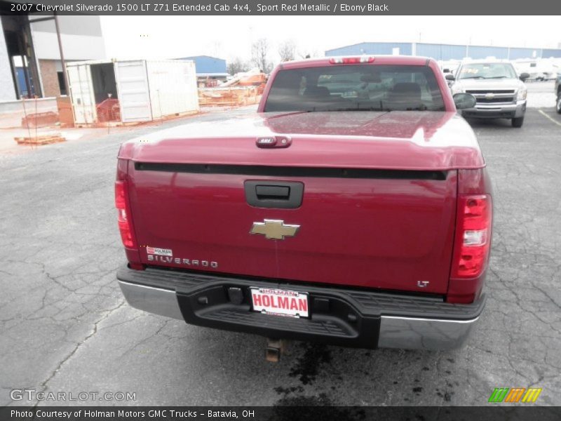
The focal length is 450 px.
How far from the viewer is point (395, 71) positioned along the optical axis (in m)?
4.18

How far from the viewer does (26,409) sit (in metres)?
2.69

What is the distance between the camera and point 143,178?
8.11ft

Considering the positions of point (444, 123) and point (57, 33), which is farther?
point (57, 33)

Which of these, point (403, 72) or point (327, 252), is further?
point (403, 72)

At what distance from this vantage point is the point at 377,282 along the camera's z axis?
2.25m

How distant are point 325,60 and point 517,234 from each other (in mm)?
2939

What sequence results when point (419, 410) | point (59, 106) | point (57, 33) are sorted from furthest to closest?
point (57, 33) > point (59, 106) > point (419, 410)

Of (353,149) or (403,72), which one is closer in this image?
(353,149)

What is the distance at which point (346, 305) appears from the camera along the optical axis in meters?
2.26

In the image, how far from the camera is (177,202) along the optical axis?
243 centimetres

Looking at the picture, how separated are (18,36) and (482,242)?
38930 mm

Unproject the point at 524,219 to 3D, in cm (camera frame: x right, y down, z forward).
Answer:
(303, 12, 552)

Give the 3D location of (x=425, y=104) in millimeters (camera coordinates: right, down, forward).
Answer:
(1329, -975, 4090)

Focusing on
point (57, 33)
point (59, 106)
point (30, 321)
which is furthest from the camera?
point (57, 33)

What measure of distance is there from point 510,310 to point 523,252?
1314 millimetres

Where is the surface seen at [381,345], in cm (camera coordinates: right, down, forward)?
(51, 69, 227)

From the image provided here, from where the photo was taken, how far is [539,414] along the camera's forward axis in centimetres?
246

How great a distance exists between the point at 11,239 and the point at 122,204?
12.9 ft

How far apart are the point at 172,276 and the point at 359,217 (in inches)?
46.7

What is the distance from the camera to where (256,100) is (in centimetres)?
3397

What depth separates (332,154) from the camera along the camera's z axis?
6.98 ft

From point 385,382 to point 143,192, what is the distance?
6.15ft
